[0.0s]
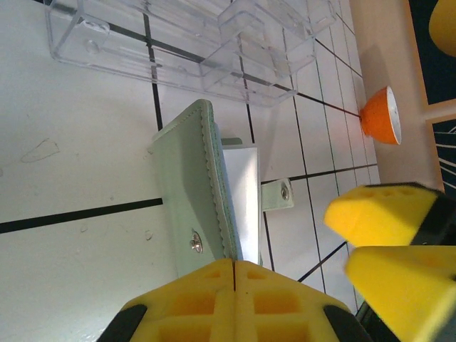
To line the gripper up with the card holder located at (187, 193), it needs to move 0.018 m to the left.
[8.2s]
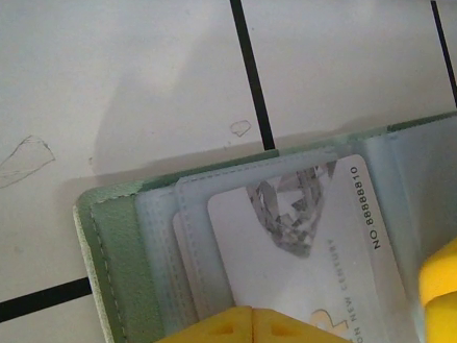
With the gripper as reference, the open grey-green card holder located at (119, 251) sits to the left.
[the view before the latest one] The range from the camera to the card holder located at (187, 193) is 0.120 m.
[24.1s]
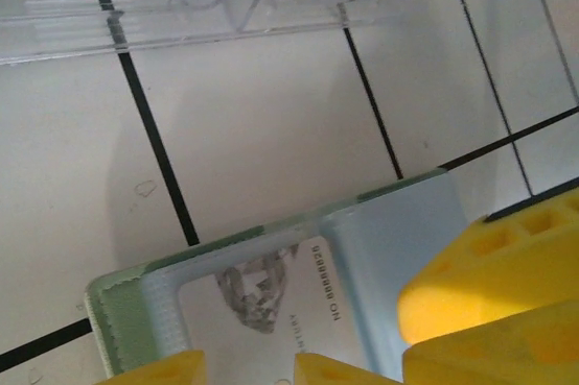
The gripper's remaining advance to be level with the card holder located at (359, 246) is 0.063 m.
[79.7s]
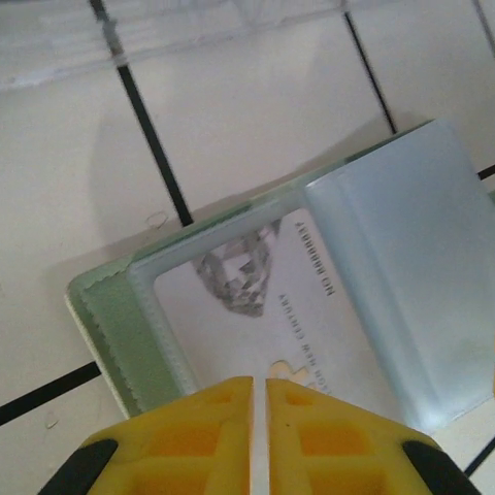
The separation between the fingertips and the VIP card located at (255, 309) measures 0.028 m.
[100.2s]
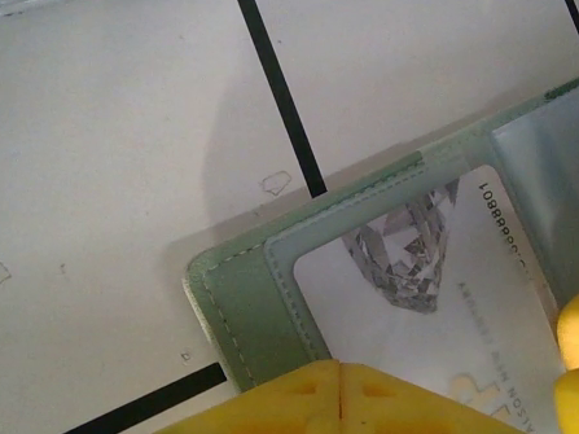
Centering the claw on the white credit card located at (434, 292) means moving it 0.021 m to the right and 0.009 m up.
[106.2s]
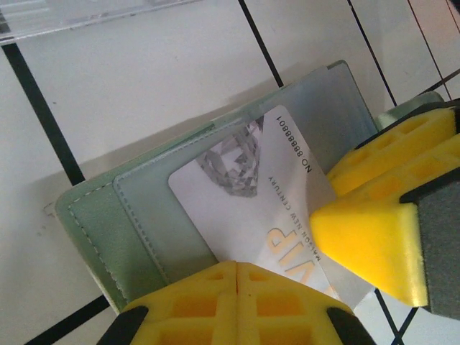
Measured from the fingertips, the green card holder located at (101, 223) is 0.045 m away.
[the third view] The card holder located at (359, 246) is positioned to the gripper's right.
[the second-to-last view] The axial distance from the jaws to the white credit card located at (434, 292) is 0.018 m.
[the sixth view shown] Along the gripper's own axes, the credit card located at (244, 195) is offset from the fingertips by 0.004 m to the right, 0.022 m up and 0.016 m forward.
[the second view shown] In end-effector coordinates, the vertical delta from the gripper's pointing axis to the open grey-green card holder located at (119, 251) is 0.017 m up.
